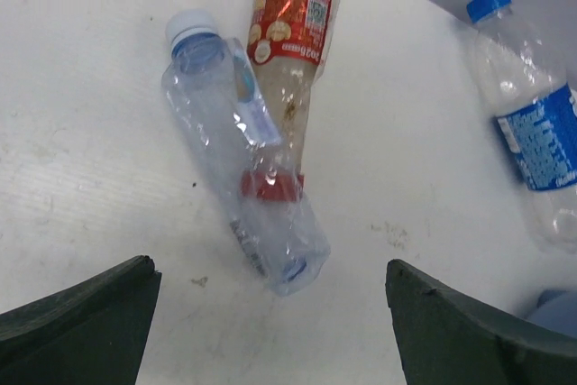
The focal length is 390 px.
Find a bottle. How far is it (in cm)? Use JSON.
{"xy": [519, 72], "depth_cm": 32.2}
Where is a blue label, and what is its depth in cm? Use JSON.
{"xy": [548, 140], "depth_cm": 30.9}
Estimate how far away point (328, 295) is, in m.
0.295
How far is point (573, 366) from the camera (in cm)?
5.1
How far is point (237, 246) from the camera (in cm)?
27.3
